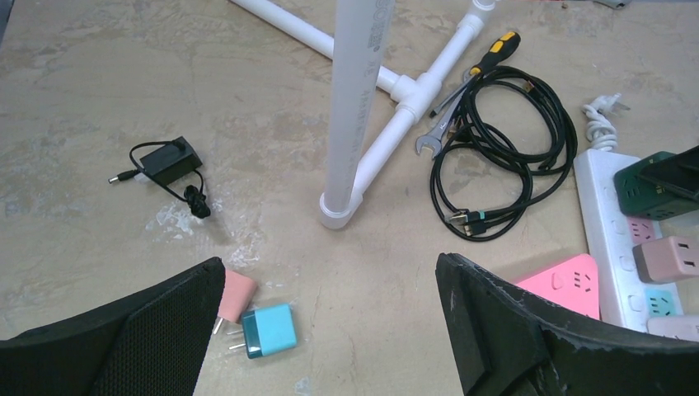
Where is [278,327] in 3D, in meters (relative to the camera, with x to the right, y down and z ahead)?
(-0.070, 0.115, 0.320)

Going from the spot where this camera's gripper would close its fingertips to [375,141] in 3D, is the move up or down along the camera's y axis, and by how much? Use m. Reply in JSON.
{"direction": "up", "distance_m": 0.094}

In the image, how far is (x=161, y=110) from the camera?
42.2cm

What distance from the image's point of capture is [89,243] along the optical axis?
1.162 feet

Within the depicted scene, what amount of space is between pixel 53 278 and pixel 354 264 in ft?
0.960

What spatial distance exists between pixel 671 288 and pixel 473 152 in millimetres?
258

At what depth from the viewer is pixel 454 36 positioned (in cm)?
49.6

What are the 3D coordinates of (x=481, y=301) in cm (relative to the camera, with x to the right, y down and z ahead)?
(4.0, 3.2, 11.1)

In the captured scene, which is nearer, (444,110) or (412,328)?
(412,328)

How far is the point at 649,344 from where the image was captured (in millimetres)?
62

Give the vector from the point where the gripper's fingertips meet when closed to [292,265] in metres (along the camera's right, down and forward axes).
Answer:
(-0.058, 0.043, 0.223)

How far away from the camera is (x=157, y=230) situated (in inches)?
14.45

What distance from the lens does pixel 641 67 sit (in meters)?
0.555

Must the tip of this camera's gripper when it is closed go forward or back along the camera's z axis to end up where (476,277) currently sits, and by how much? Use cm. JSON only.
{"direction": "back", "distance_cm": 3.1}

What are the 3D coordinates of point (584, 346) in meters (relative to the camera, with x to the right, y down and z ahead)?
(0.041, 0.026, 0.063)

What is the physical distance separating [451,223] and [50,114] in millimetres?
478

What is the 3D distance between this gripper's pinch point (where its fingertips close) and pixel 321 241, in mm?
238

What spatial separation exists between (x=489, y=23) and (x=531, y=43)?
2.83 inches

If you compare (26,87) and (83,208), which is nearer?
(83,208)

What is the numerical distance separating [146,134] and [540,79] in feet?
1.700

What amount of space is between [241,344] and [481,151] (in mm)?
347

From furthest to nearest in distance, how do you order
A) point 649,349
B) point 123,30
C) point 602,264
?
1. point 123,30
2. point 602,264
3. point 649,349

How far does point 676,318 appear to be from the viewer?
1.114 ft

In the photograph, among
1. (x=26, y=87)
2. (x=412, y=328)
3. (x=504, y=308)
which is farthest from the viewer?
(x=26, y=87)

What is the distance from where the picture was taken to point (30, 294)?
331 millimetres

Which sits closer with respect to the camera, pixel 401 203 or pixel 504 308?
pixel 504 308

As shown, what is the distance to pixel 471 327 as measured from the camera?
0.393 feet
